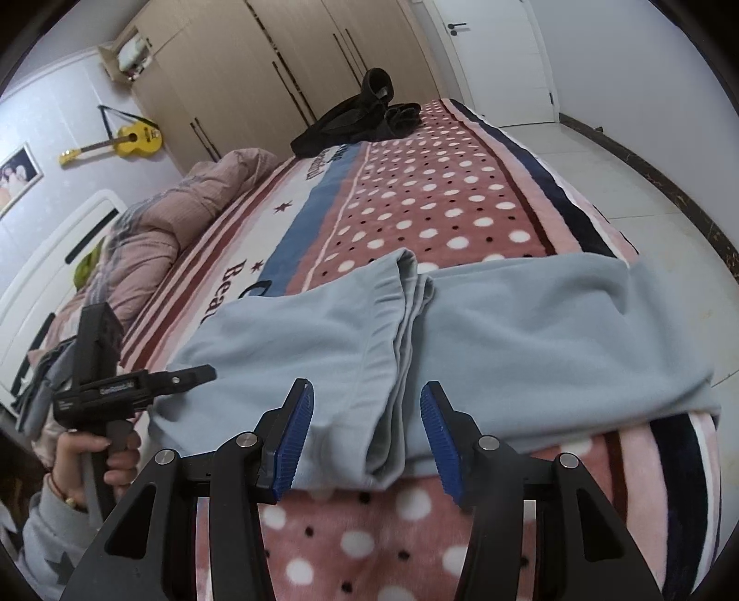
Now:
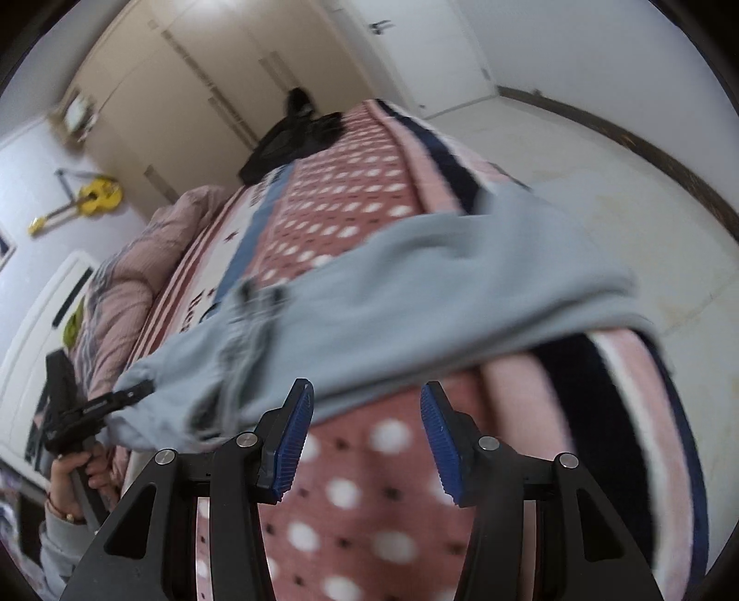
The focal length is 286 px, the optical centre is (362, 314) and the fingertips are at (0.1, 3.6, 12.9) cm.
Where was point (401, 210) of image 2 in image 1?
[520, 235]
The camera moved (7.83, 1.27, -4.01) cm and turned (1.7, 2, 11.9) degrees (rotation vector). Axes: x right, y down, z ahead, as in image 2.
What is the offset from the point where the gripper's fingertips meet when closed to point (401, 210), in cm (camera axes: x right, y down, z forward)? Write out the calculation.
Match in image 1: (520, 235)
Lens distortion: too large to triangulate
Depth by eye ≈ 26.8 cm
Right of the camera ≈ 3.9 cm
Down from the camera ≈ -10.3 cm
From the fingertips = (right, down, depth) − fingertips = (3.9, -10.3, 26.8) − (0.1, 3.6, 12.9) = (3.8, -13.9, 13.9) cm
Between the fingers? no
